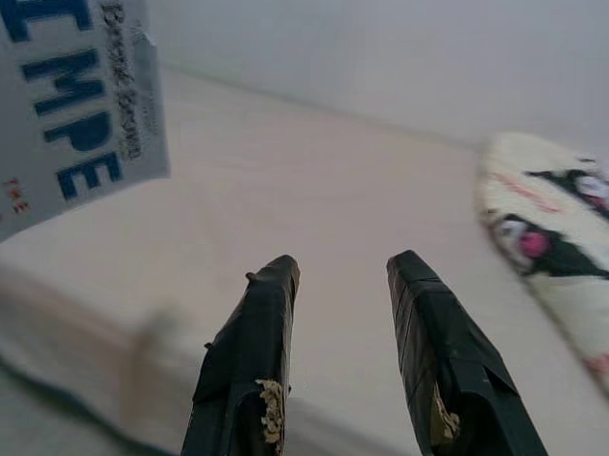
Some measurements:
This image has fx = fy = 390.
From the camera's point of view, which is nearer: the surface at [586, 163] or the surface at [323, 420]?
The surface at [323, 420]

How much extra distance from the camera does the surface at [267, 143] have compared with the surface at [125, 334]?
Around 42.0 cm

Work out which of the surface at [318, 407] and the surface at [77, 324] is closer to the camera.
The surface at [318, 407]

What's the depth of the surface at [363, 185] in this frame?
Around 81.7 cm

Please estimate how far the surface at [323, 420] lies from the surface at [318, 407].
Around 1.3 cm

